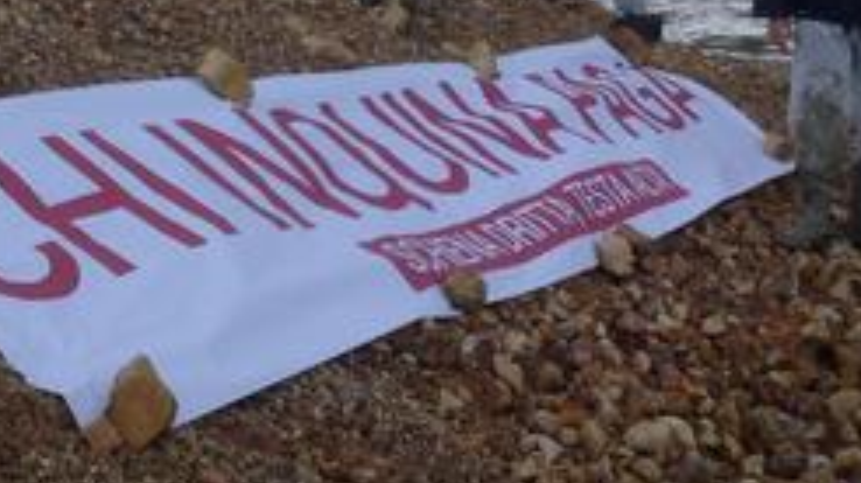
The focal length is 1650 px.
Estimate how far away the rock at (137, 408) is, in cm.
398.2
